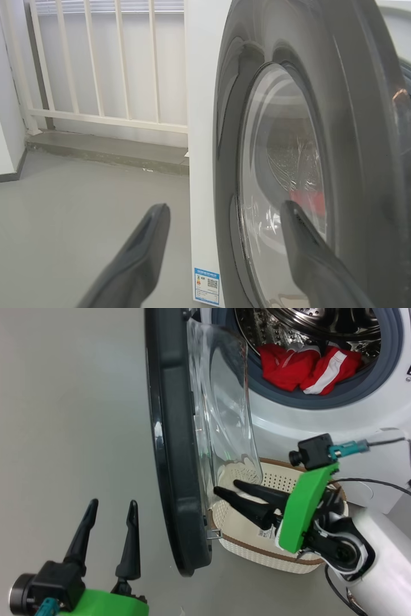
**Can you see whether the white railing at <94, 48> or the point at <74, 199> is farther from the camera? Answer in JSON.**
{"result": "white railing at <94, 48>"}

**Can you measure the white railing at <94, 48> to the point at <209, 3> in mm? Answer in JSON.**
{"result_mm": 1271}

**I'm wondering how far the point at <165, 285> is from the point at <89, 39>. Report lengths in mm. Answer in JSON.**
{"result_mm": 1322}

**Looking at this photo, what's the depth of the point at <58, 240> in mm? Answer in JSON.**
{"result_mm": 1031}

**Please estimate how far the point at <74, 199> lies from the point at <197, 257>. Report lengths in mm. Answer in JSON.**
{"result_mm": 895}

